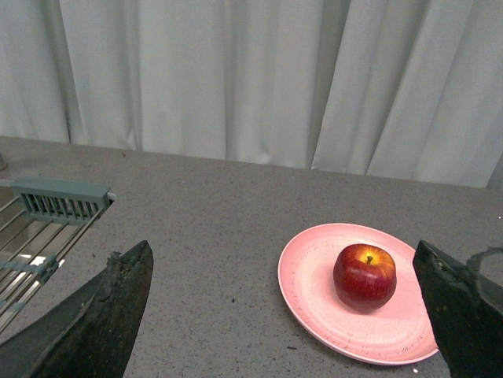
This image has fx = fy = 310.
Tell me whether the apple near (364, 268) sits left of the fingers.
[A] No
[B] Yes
[A] No
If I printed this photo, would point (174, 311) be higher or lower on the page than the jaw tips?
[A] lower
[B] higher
[A] lower
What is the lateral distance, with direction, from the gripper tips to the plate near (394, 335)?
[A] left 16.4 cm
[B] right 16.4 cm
[B] right 16.4 cm
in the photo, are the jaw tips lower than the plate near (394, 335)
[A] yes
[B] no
[B] no
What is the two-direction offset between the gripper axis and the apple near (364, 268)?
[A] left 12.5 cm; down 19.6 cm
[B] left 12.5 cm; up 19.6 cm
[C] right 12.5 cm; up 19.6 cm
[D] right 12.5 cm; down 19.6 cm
[D] right 12.5 cm; down 19.6 cm
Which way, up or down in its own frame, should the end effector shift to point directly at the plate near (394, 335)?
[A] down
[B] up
[A] down
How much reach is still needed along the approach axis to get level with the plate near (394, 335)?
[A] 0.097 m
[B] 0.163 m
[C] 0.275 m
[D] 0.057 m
[B] 0.163 m
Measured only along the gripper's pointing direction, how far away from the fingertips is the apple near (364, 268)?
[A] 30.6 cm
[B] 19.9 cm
[B] 19.9 cm
